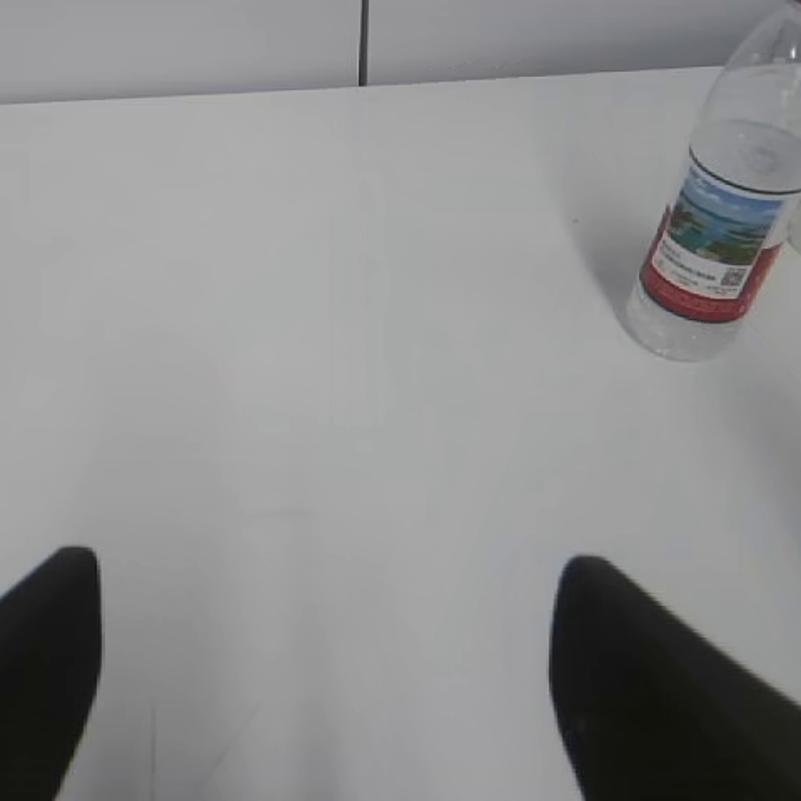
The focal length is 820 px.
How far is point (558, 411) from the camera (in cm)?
45.0
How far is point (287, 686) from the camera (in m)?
0.34
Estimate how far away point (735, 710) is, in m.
0.08
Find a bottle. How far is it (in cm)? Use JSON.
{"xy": [765, 134], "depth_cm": 37.7}
